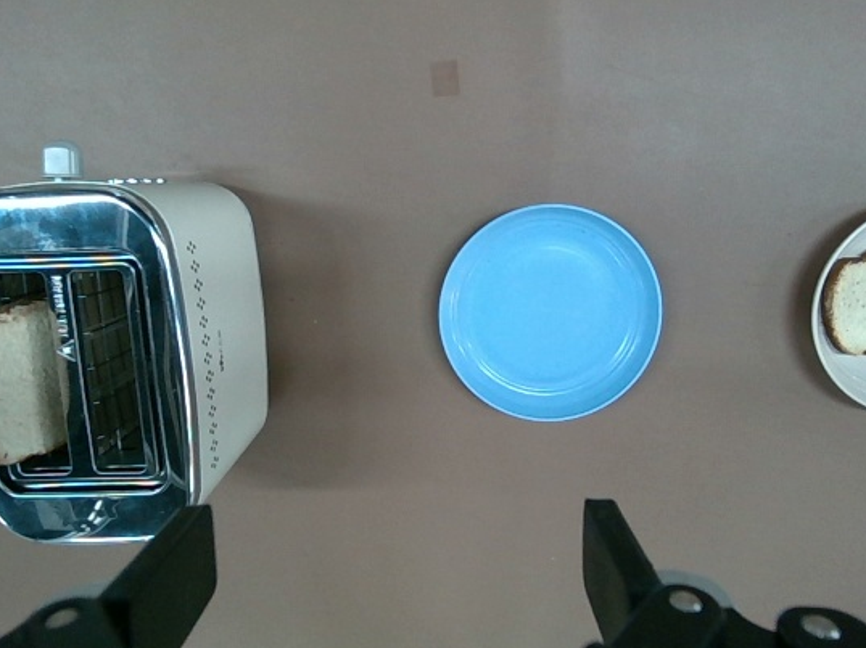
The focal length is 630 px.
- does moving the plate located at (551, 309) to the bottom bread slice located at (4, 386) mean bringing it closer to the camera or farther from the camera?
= closer
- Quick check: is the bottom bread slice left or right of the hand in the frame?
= left
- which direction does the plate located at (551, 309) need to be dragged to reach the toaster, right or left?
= left
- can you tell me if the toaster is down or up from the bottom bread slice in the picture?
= up
